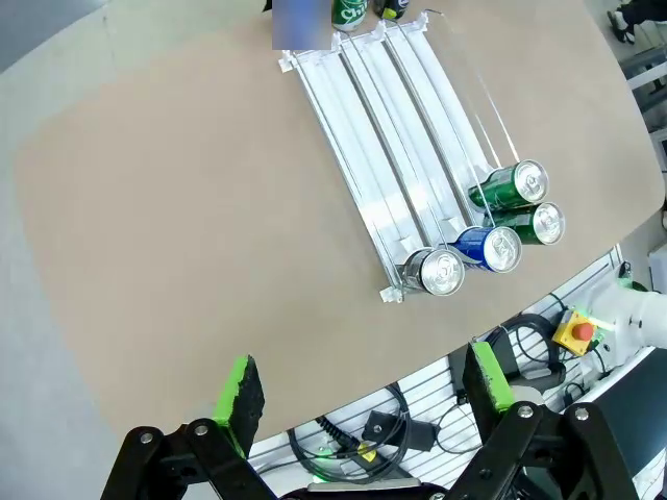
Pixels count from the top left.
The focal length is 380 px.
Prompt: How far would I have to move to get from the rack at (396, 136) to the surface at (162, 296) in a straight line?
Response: I get 399mm.

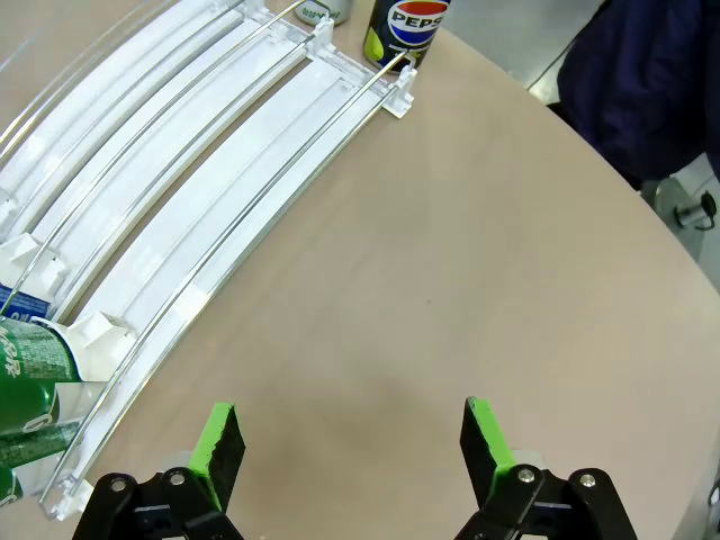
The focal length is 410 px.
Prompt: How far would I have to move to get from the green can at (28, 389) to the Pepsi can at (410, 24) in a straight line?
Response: I get 305mm.

